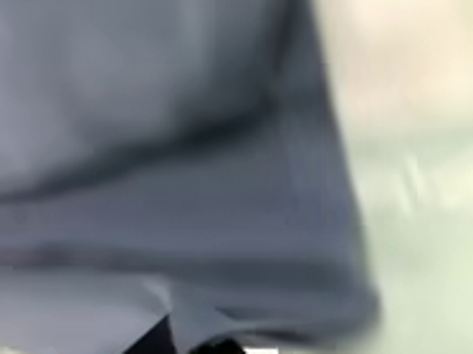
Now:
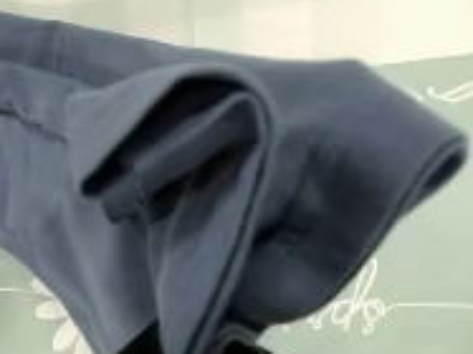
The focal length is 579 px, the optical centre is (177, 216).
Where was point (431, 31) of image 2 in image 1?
[404, 107]
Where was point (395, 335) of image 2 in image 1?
out of view
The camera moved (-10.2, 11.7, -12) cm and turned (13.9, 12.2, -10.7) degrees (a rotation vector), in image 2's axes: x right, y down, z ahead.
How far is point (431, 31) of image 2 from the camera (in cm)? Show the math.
In image 1: (404, 107)
Lens distortion: small
Corrected for the turn = (404, 107) rotated by (-13.9, -12.2, 10.7) degrees = (272, 281)
Disparity in y = 281 - 31 = 250 px
Pixels from centre = 281 - 216 = 65 px
Depth = (focal length * move down - pixels from centre * move ahead) / disparity = (579 * 11.7 - 65 * (-12)) / 250 = (6774.3 - (-780)) / 250 = 7554.3 / 250 = 30.2 cm
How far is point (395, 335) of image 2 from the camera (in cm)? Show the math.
In image 1: out of view, so can't triangulate
Estimated depth: about 33.3 cm
